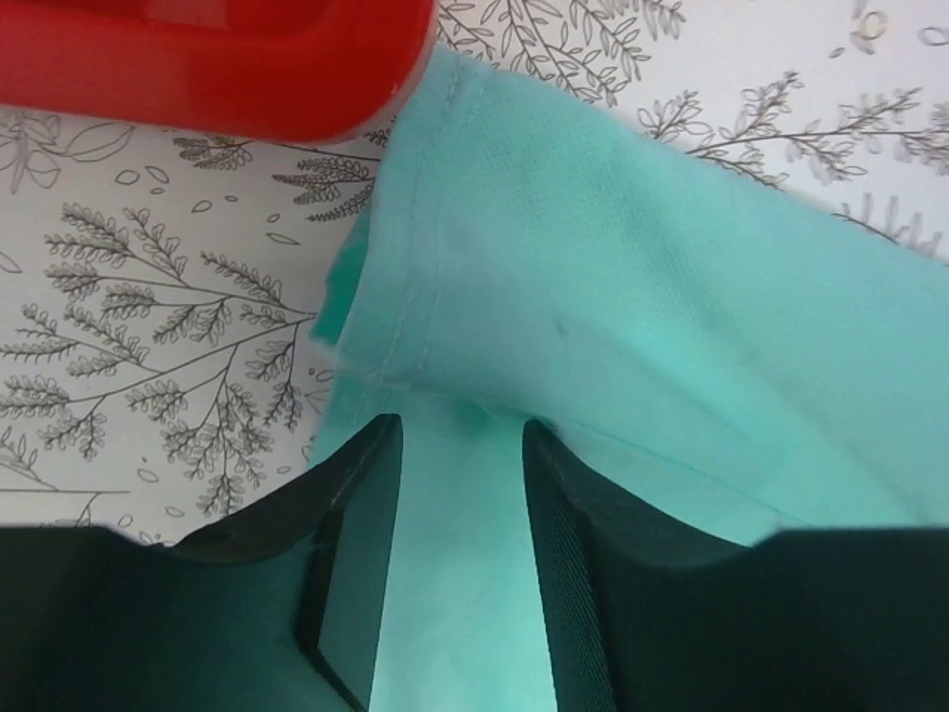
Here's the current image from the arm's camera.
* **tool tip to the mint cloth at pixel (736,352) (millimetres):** 81
